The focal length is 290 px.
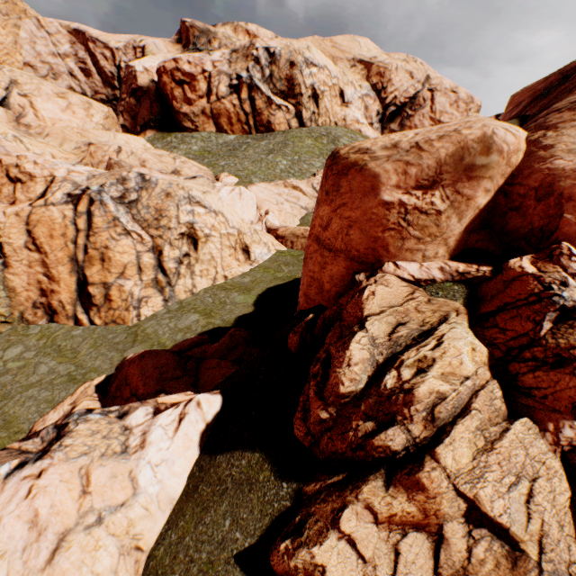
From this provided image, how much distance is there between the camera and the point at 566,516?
152 inches

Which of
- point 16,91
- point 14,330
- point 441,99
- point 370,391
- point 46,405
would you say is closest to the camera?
point 370,391

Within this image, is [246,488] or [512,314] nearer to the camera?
[512,314]

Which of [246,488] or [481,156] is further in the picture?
[481,156]

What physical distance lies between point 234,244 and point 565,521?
19309mm

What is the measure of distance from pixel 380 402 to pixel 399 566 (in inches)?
79.0

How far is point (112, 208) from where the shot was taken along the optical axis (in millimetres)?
16781

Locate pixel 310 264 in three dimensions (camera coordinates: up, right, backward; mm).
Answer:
(651, 601, -7855)

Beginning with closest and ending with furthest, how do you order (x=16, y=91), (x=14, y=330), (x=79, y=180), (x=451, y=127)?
(x=451, y=127) < (x=14, y=330) < (x=79, y=180) < (x=16, y=91)

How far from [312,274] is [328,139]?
48782 mm

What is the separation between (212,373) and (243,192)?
63.0ft

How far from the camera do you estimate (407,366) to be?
14.0 ft

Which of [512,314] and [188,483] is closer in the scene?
[512,314]

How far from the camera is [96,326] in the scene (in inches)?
651

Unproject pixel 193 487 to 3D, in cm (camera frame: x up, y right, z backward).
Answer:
(-379, -181, -548)

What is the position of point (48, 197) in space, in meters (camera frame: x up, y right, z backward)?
(5.32, -14.12, -16.95)

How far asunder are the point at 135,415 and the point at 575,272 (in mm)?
8677

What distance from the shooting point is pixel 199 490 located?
17.5 ft

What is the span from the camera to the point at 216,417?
21.9 ft

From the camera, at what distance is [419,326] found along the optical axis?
508 cm

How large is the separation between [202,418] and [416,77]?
262 ft

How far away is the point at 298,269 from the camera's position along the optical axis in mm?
20969

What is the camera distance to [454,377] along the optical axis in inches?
169
